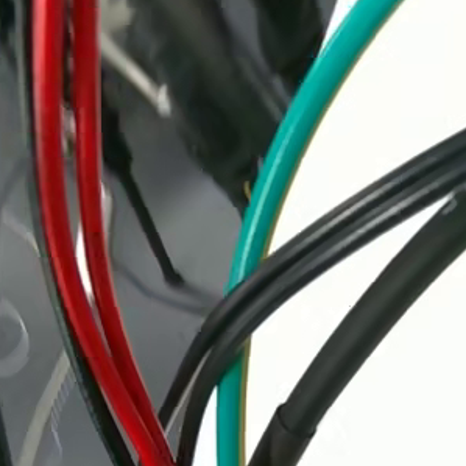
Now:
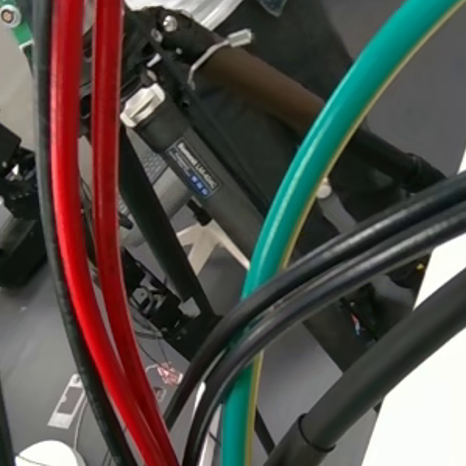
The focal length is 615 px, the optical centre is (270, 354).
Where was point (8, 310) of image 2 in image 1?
out of view
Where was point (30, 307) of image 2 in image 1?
out of view
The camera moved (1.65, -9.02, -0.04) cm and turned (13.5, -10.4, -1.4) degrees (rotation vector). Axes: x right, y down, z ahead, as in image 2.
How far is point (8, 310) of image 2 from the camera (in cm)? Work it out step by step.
Match in image 1: out of view, so can't triangulate
Depth ≈ 297.9 cm
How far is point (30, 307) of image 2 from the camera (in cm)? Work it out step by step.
Match in image 1: out of view, so can't triangulate
Depth ≈ 287.0 cm
